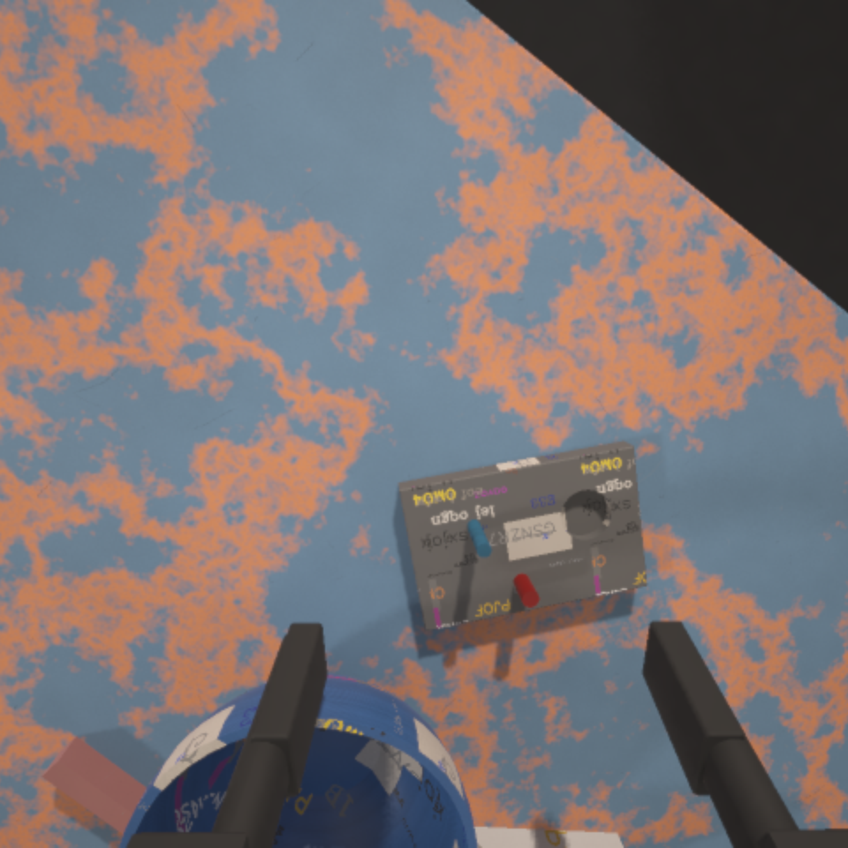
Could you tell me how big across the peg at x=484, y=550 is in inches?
0.2 inches.
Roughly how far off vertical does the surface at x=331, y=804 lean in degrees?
49°.
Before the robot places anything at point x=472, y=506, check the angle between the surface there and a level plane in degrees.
0°.
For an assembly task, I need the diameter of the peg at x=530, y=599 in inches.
0.2 inches.
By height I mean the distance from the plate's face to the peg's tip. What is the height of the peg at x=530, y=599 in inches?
0.5 inches.
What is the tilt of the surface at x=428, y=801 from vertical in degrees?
32°.
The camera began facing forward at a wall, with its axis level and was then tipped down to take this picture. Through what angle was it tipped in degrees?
79°.
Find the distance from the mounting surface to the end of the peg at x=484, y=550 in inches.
0.8 inches.
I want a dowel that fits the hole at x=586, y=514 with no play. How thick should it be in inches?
0.7 inches.
